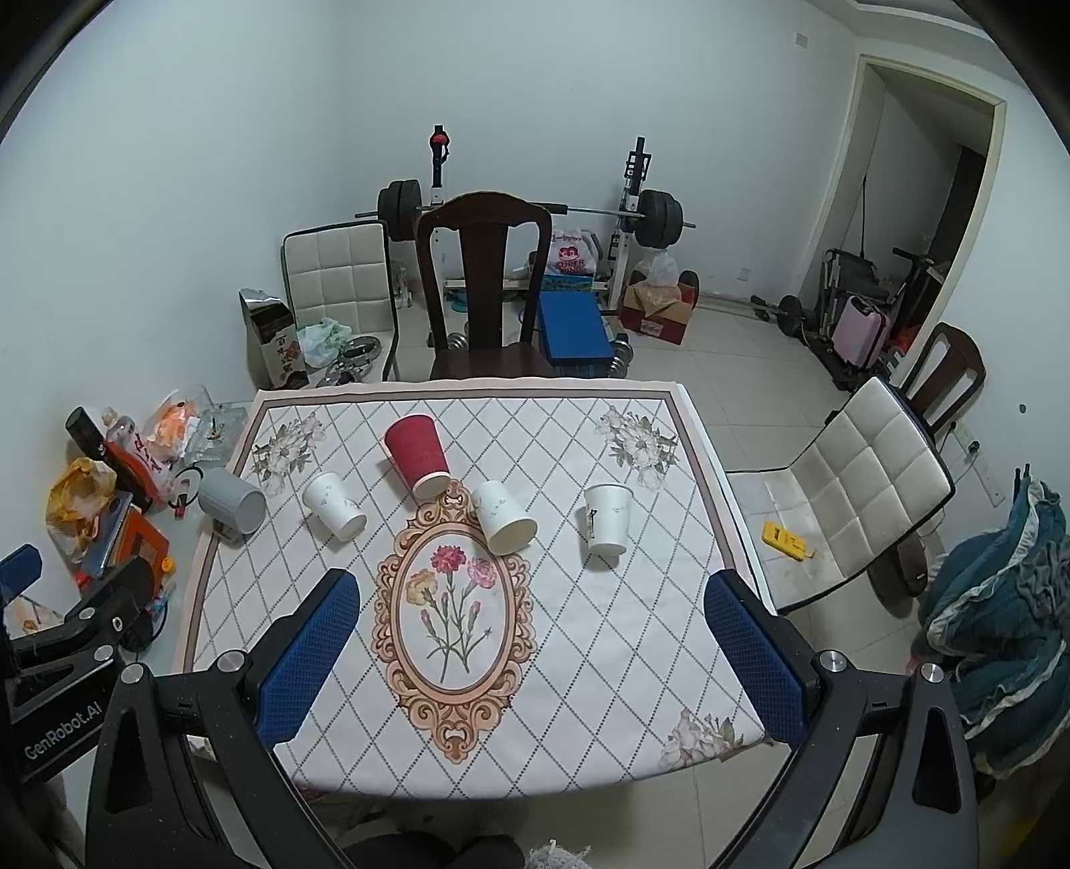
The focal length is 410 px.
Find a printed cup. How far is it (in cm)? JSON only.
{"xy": [606, 519], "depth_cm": 55.4}
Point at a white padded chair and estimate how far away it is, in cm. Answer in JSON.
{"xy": [850, 480], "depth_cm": 87.1}
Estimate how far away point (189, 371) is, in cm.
75.6
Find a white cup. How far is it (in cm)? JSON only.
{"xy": [501, 517], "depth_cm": 53.6}
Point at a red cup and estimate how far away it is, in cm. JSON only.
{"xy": [416, 447], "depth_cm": 59.5}
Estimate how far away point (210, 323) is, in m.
0.83
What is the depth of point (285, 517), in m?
0.58
